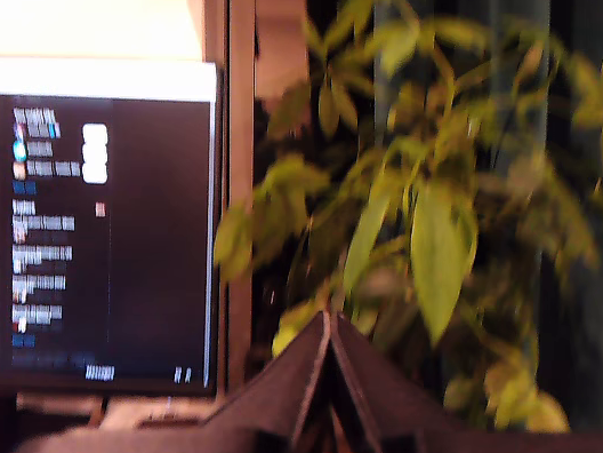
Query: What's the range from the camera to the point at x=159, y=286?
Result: approximately 20.0 in
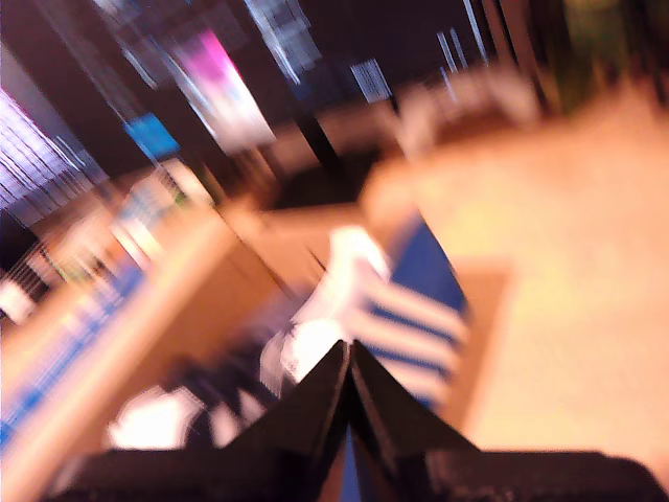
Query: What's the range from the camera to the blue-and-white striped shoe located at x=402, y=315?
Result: approximately 11.8 in
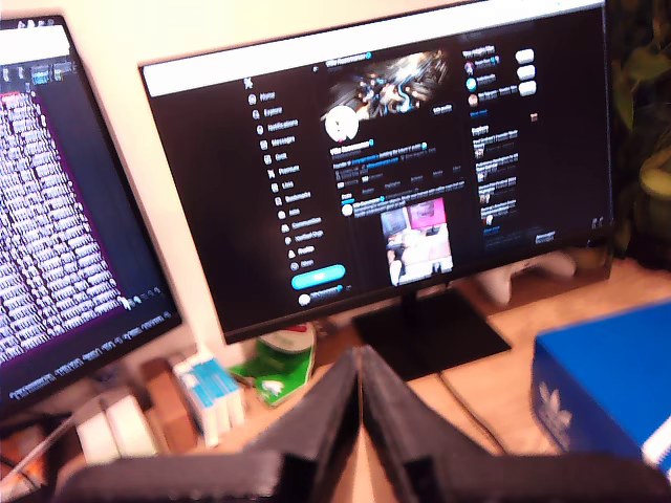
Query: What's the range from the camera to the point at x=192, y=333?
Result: approximately 26.2 in
